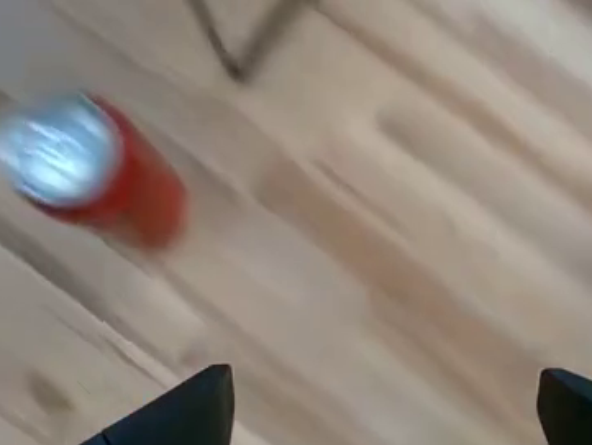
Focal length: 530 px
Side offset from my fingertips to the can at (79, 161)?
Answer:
14.0 cm to the left
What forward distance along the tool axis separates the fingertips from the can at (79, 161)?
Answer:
16.2 cm
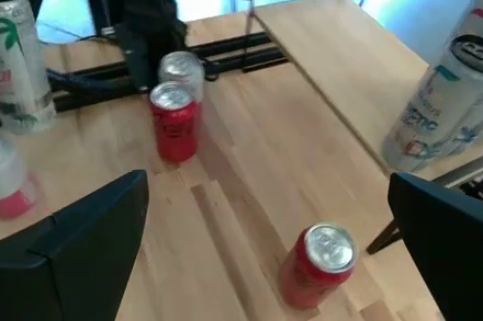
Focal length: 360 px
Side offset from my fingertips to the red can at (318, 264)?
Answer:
6.3 cm to the right
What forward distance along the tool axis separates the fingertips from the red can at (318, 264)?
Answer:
18.4 cm
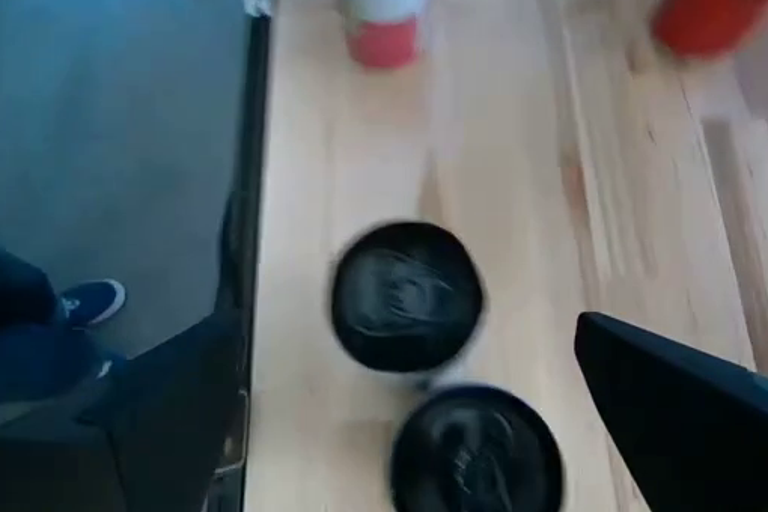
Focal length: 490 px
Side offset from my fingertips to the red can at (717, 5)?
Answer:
20.7 cm to the right
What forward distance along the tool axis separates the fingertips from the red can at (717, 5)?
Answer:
24.9 cm
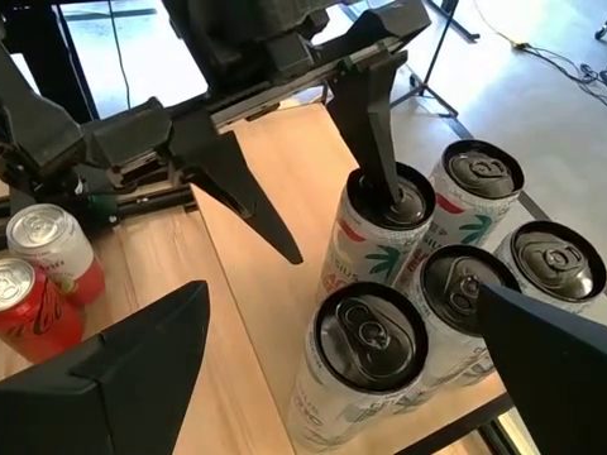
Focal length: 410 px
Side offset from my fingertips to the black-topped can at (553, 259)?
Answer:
12.2 cm to the right
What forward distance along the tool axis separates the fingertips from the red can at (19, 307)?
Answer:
21.6 cm
